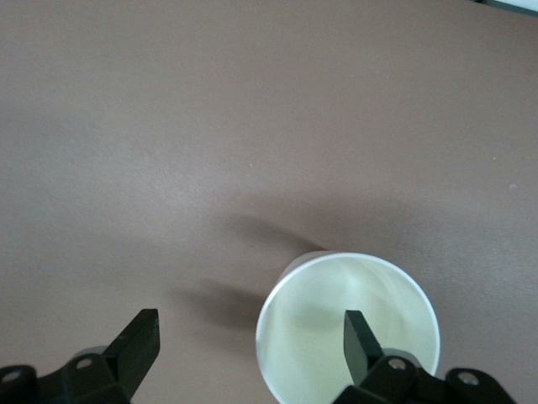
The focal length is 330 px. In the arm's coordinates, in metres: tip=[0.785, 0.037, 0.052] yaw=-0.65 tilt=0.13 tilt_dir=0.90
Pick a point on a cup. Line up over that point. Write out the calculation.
Cup: pixel (303, 358)
Where the gripper would land: (256, 301)
Gap right in the picture ~ 0.029 m
Gap up in the picture ~ -0.030 m
Picture right, in the arm's axes = (cos(yaw), sin(yaw)) = (cos(-0.65), sin(-0.65)) = (0.796, -0.605)
Picture up, in the arm's axes = (-sin(yaw), cos(yaw)) = (0.605, 0.796)
Move = gap right * picture right + gap up * picture up = 0.029 * (0.796, -0.605) + (-0.030) * (0.605, 0.796) = (0.005, -0.041) m
Goal = tip + move = (0.785, 0.037) + (0.005, -0.041) = (0.790, -0.004) m
Distance to move = sqrt(0.005**2 + (-0.041)**2) = 0.041 m
Lined up before moving (within 0.02 m)? 0.041 >= 0.02, so no
